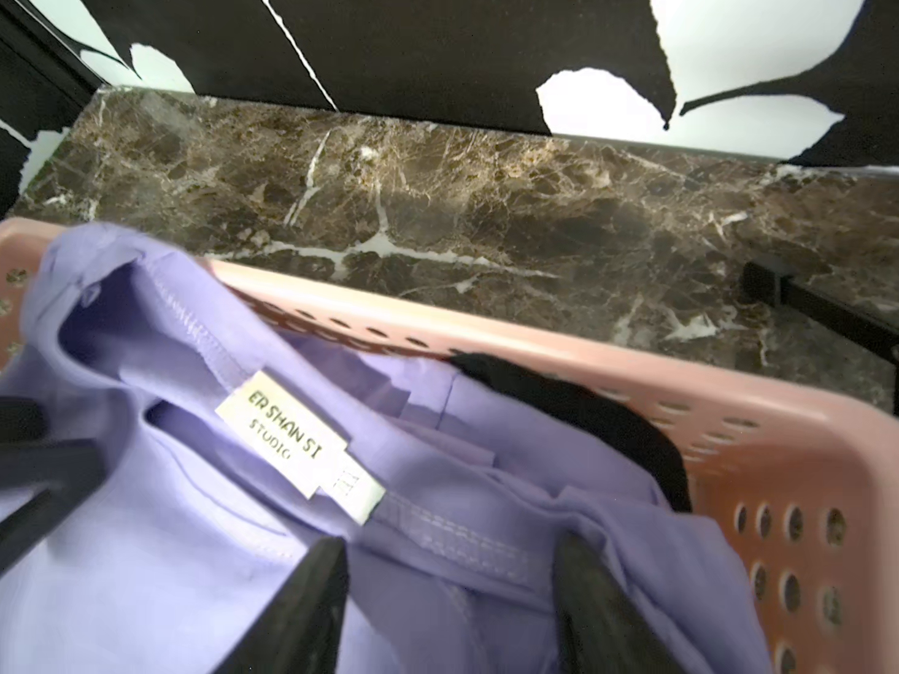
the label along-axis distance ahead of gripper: 3.0 centimetres.
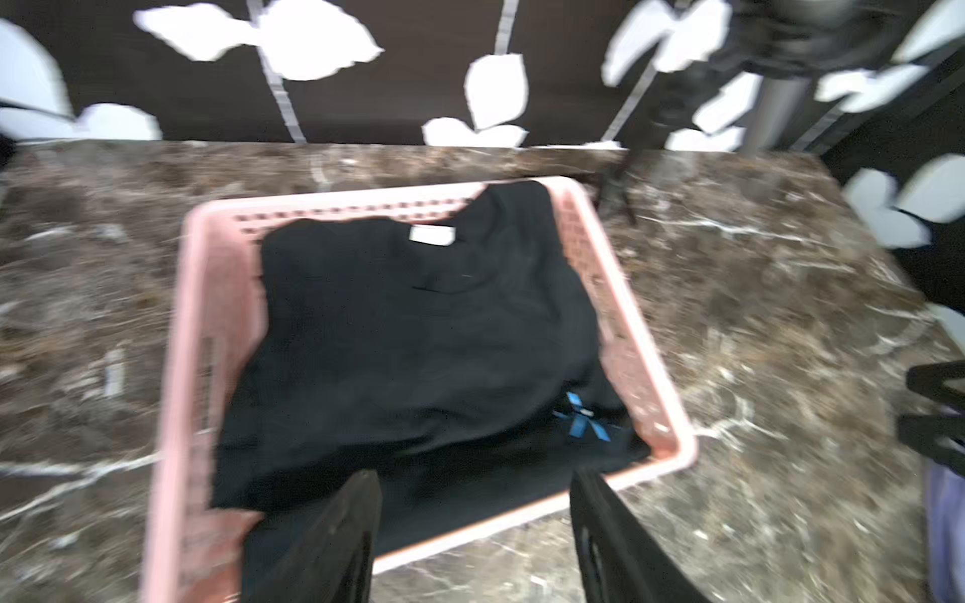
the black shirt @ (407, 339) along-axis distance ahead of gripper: 16.6 centimetres.
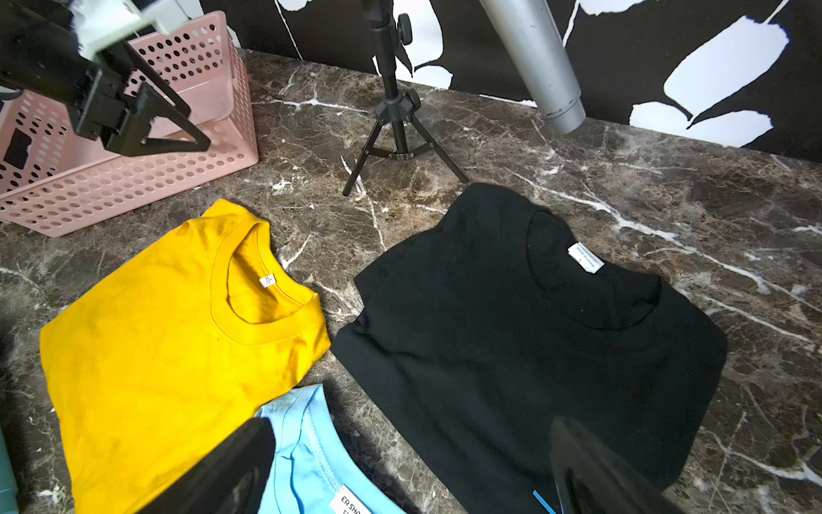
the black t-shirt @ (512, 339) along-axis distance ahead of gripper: 15.4 centimetres.
